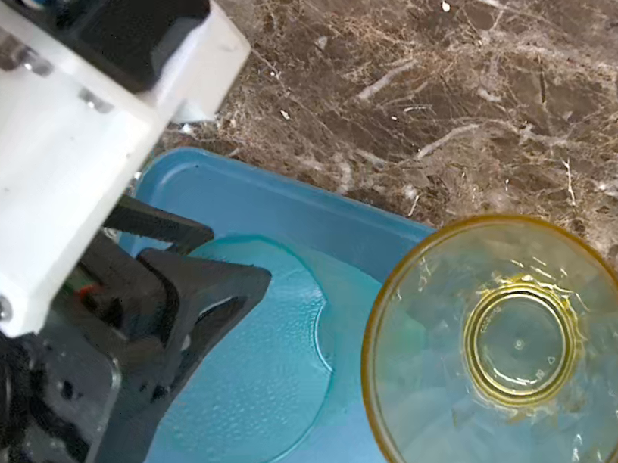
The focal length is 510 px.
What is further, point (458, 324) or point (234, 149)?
point (234, 149)

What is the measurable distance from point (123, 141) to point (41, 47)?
0.024 meters

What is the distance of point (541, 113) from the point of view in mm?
272

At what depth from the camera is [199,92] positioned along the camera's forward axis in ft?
0.512

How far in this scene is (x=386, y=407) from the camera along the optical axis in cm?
15.2

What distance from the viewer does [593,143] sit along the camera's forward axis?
25.6 cm

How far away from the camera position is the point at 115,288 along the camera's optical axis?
0.161 meters

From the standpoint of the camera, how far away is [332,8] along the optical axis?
34.1cm

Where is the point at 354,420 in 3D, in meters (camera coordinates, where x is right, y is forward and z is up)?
(0.029, 0.300, -0.101)

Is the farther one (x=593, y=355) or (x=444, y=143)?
(x=444, y=143)

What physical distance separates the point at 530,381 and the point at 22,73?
0.503ft

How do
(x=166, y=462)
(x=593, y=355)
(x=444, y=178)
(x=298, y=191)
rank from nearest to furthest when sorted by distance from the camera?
(x=593, y=355)
(x=444, y=178)
(x=298, y=191)
(x=166, y=462)

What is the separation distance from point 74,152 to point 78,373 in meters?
0.051

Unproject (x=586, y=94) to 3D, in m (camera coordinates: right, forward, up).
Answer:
(0.158, 0.261, 0.075)

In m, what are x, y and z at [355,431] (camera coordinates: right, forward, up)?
(0.029, 0.299, -0.107)

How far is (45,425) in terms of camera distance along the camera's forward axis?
159mm

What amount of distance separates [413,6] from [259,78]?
11.0 centimetres

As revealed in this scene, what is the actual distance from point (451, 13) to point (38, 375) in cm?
26.5

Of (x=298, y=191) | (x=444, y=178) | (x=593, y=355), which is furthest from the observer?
(x=298, y=191)

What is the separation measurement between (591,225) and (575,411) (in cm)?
15.7

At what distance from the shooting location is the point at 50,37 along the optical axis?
0.447 ft

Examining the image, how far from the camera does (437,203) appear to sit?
296mm

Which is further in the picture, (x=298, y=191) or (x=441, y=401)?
(x=298, y=191)
